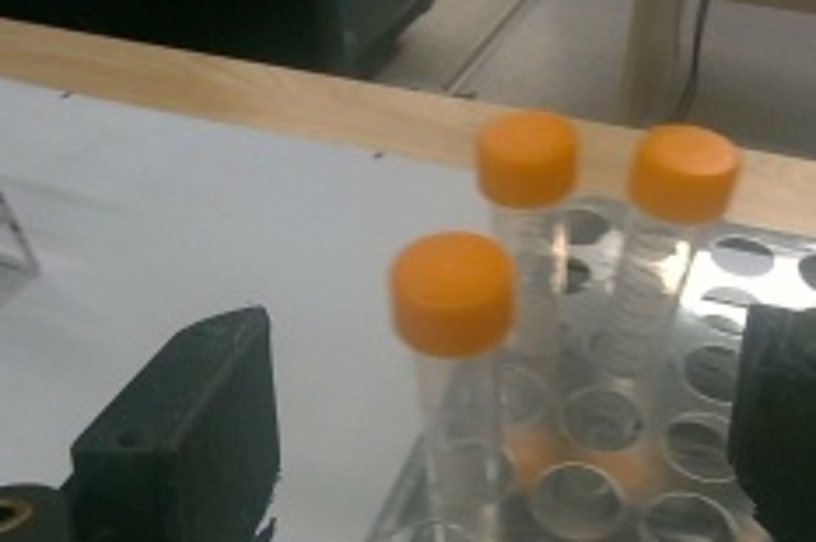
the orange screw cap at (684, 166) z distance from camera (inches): 5.7
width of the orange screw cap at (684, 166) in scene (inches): 0.8
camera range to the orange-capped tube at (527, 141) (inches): 5.9
